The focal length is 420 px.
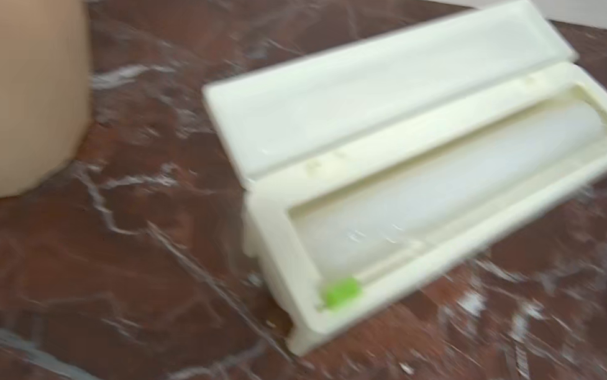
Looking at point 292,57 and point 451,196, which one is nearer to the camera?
point 451,196

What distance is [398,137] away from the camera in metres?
0.306

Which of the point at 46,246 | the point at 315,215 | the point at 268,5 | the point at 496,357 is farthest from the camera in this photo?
the point at 268,5

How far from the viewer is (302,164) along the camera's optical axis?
276 millimetres

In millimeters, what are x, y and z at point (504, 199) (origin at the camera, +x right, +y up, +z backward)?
(141, -6, -301)

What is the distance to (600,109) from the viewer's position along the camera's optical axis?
375 mm

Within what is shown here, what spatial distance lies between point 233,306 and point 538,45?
35.2 cm

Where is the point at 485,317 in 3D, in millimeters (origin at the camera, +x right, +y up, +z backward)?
(142, -93, -339)

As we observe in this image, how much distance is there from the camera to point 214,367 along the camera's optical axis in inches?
11.05

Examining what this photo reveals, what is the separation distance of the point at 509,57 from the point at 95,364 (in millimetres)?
400

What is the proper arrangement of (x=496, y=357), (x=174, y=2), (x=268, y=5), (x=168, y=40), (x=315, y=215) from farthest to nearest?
1. (x=268, y=5)
2. (x=174, y=2)
3. (x=168, y=40)
4. (x=496, y=357)
5. (x=315, y=215)

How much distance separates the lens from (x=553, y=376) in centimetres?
32.7

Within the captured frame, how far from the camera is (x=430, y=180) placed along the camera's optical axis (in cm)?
30.4

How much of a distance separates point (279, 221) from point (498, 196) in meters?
0.160

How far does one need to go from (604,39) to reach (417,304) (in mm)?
480

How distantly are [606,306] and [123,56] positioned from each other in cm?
47.9

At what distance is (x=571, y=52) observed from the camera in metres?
0.390

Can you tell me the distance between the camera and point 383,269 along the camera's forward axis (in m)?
0.252

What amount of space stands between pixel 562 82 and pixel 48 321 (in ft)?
1.457

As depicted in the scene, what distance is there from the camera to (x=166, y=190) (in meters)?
0.335

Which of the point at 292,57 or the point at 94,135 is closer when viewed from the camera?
the point at 94,135

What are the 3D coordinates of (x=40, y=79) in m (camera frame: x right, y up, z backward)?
(-0.161, 0.064, -0.245)

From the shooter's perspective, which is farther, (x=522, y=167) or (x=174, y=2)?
(x=174, y=2)
